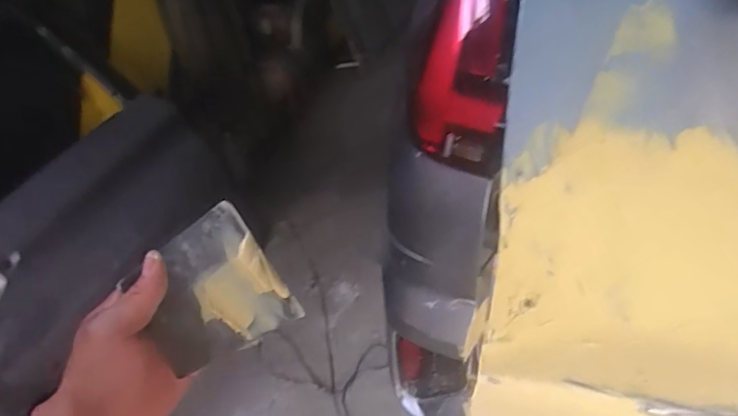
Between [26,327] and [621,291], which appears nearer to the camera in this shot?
[621,291]

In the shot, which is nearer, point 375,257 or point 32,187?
point 32,187

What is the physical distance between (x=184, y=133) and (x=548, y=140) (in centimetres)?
142.0

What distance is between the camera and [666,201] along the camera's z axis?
0.233 m

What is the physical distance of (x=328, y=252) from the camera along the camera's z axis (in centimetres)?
212.8

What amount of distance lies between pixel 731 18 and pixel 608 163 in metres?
0.077

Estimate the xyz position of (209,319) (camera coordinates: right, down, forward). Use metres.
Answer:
(-0.116, 0.081, 0.367)

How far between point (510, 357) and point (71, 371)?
0.888 ft

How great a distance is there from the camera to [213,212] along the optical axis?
0.386 meters

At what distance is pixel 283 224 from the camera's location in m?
2.221

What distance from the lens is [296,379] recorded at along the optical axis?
5.498ft

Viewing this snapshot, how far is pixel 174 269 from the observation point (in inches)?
14.64

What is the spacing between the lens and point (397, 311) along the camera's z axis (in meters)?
0.873

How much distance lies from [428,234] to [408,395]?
0.442 meters

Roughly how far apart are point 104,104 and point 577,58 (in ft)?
5.991

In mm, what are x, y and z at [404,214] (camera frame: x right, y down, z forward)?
(55, 10, 773)

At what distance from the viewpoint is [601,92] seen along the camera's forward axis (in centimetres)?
23.6

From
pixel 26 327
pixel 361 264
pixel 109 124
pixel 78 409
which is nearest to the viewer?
pixel 78 409

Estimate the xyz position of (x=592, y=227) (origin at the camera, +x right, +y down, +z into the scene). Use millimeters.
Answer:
(108, 9, 245)

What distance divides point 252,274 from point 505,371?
0.206m

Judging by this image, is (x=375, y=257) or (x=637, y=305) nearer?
(x=637, y=305)

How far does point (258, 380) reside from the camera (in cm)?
165.6

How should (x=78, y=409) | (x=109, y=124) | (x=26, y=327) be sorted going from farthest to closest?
1. (x=109, y=124)
2. (x=26, y=327)
3. (x=78, y=409)
